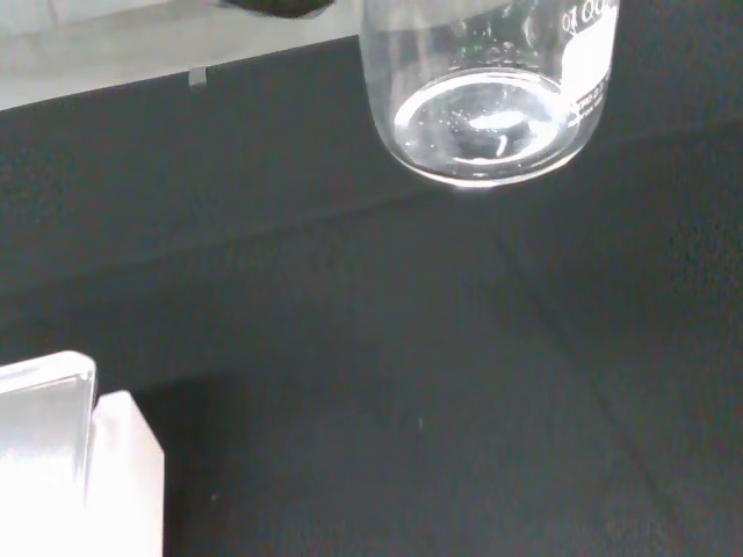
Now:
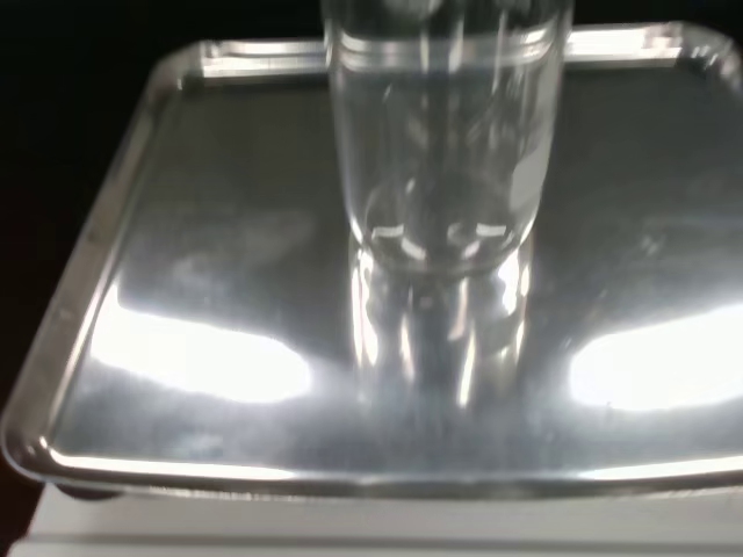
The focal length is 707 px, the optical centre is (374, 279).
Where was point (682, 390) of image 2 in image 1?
out of view
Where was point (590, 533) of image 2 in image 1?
out of view
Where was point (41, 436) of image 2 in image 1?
out of view
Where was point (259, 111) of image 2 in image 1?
out of view
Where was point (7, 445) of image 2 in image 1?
out of view
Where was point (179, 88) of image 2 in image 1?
out of view
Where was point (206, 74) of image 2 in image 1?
out of view
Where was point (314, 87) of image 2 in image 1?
out of view
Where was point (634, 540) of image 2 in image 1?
out of view
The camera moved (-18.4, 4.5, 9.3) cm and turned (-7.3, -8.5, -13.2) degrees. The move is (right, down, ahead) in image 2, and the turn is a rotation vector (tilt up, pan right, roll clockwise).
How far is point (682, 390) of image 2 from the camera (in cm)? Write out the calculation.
In image 1: out of view, so can't triangulate
Depth by eye ≈ 15.1 cm
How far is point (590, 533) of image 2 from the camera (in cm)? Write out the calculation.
In image 1: out of view, so can't triangulate
Depth by eye ≈ 13.7 cm
